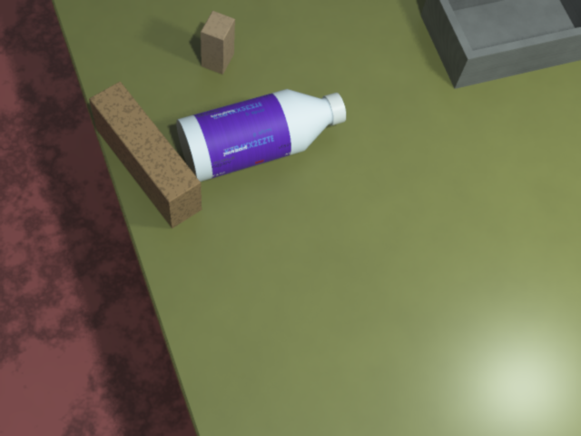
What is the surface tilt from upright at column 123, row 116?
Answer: 90°
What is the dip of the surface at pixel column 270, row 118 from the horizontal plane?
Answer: 15°
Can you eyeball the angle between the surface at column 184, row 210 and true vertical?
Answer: 0°
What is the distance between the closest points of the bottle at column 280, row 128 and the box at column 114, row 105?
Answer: 7 mm
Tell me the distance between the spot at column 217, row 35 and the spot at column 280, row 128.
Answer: 119 mm
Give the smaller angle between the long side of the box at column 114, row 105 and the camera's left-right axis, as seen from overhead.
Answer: 52°
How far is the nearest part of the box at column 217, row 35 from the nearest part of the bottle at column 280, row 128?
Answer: 61 mm
